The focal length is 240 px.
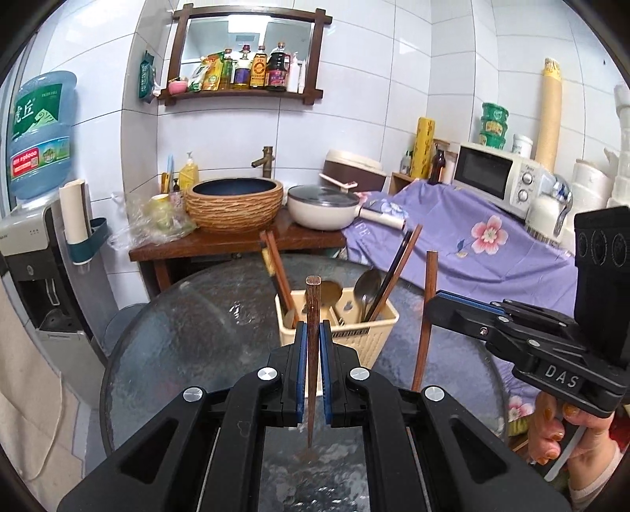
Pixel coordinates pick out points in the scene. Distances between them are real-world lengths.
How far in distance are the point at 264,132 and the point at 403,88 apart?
842 mm

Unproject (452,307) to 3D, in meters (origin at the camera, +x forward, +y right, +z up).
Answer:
(0.120, 0.078, -0.024)

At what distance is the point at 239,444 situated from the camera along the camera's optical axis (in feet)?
0.150

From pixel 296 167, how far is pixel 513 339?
1198 mm

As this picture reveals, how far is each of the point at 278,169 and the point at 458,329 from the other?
3.784ft

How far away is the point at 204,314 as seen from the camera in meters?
0.460

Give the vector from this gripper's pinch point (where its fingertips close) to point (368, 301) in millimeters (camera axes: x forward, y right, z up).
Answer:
(197, 74, -17)

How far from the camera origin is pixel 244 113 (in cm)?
92.6

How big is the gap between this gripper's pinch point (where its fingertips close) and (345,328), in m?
0.134

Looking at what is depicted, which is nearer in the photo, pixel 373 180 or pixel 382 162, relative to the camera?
pixel 373 180

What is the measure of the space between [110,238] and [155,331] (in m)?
0.462

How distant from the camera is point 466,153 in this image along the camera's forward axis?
886mm

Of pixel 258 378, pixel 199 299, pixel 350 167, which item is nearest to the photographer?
pixel 258 378

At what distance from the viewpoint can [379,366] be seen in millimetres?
391

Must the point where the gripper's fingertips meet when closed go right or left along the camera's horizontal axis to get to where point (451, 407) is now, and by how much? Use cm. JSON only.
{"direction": "right", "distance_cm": 4.1}

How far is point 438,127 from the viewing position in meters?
1.101

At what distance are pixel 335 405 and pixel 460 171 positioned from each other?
122.1cm

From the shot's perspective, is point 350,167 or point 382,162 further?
point 382,162

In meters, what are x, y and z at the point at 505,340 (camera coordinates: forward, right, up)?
(0.085, 0.091, -0.036)

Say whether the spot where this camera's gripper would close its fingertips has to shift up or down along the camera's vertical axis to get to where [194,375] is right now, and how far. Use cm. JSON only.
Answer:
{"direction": "down", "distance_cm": 14.5}

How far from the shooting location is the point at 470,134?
35.79 inches

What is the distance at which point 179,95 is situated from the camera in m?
0.719

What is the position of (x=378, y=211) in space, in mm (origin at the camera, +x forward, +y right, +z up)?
(883, 241, 204)

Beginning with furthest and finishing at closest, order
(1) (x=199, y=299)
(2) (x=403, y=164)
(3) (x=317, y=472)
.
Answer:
(2) (x=403, y=164) > (1) (x=199, y=299) > (3) (x=317, y=472)

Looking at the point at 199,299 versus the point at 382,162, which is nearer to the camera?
the point at 199,299

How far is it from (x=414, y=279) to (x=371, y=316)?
0.586m

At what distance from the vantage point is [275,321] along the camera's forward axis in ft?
1.549
